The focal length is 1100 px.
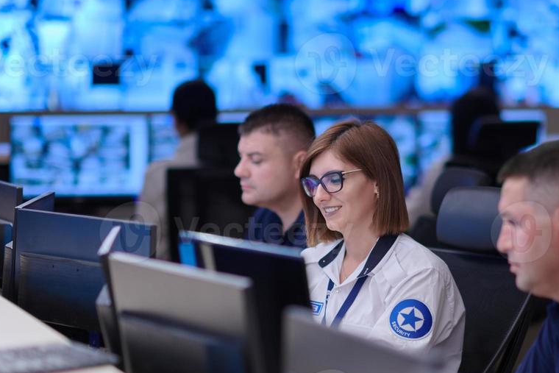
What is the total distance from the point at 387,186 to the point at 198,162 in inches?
94.6

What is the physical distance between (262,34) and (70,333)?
4.12m

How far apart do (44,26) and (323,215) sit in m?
3.98

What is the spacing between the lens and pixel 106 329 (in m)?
1.94

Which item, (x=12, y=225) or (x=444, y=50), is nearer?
(x=12, y=225)

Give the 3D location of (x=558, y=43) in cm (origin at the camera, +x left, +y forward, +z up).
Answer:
(-168, 654, 87)

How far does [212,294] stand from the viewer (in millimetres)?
1442

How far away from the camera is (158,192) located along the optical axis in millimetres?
4735

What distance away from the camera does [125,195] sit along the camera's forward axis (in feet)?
17.5

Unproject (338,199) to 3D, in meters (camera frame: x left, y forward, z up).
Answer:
(-0.13, 2.42, -0.03)

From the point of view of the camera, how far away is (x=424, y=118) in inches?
221

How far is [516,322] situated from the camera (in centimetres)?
250

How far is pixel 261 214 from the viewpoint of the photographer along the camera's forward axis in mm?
3255

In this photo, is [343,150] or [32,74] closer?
[343,150]

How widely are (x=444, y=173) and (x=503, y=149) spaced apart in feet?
3.84

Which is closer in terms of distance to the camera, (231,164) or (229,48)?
(231,164)

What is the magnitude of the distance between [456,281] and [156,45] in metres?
3.85

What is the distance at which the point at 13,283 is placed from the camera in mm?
2483

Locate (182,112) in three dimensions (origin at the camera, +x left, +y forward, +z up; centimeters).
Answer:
(44, 506, 33)

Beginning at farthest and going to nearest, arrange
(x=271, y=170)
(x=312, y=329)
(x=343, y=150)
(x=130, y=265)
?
(x=271, y=170), (x=343, y=150), (x=130, y=265), (x=312, y=329)

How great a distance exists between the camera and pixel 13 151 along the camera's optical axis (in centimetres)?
524

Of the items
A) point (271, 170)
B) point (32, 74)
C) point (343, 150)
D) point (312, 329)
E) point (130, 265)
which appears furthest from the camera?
point (32, 74)

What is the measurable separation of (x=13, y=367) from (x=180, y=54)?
15.2ft
